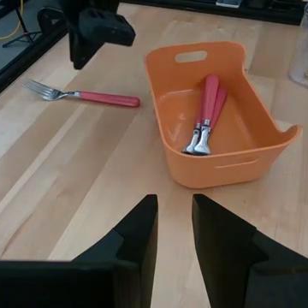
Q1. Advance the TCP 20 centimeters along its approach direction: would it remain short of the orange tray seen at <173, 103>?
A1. yep

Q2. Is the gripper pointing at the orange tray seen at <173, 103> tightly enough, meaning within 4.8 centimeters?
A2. yep

